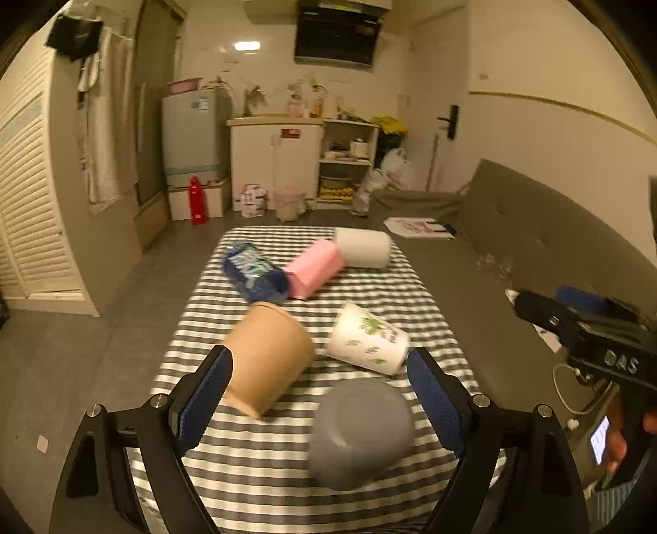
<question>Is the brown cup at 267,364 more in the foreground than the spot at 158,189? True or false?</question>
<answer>True</answer>
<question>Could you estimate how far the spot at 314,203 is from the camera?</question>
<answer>210.9 cm, roughly.</answer>
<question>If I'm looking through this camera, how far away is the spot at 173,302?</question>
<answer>That's 107.6 cm.</answer>
